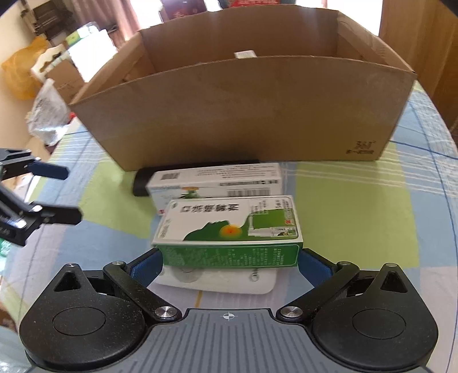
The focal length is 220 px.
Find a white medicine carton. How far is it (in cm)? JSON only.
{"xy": [256, 179], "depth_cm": 18.6}
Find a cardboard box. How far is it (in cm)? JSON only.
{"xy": [325, 89], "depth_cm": 14.9}
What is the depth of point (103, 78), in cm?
20.4
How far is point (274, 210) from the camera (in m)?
0.17
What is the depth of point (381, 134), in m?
0.18
